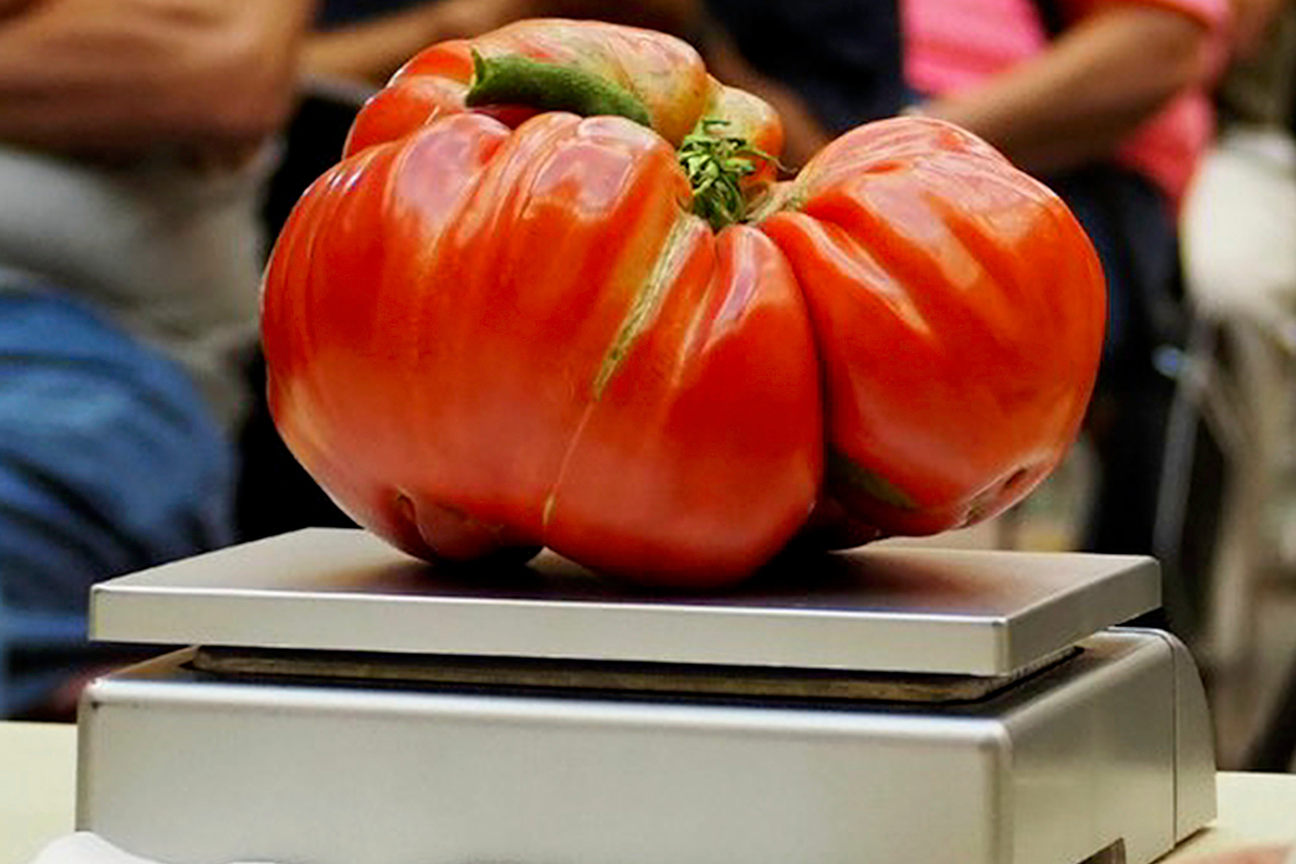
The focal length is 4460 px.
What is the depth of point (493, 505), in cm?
105.5
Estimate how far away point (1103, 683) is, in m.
1.090
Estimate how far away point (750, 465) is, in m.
1.037
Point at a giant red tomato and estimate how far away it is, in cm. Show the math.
Pixel: (665, 319)
Edges: (270, 287), (1099, 345)
Span in pixels = √((1099 - 270)² + (345 - 287)²) = 831 px
Physical span ≈ 19.5 cm
Depth = focal length · physical span / span in pixels = 4460 · 19.5 / 831 = 104.7 cm
